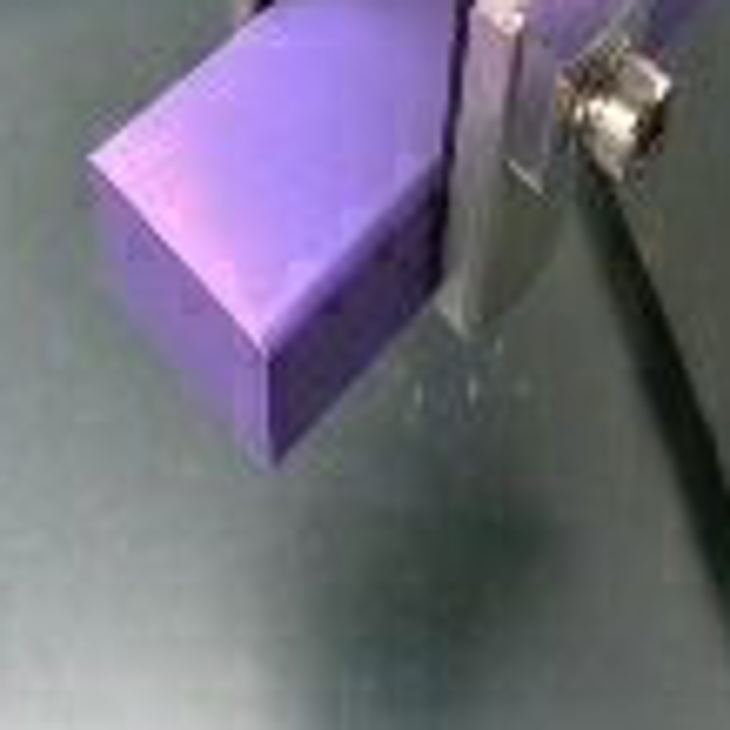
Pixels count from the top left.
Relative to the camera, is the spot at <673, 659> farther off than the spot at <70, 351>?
no
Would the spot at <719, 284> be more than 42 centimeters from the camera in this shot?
no
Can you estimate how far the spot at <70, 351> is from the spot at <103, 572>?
4.4 centimeters
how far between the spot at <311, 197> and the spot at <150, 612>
10.0 centimeters
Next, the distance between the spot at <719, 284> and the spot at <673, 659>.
5.8 centimeters
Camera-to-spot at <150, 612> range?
21.0 centimeters
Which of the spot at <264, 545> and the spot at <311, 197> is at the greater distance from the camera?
the spot at <264, 545>
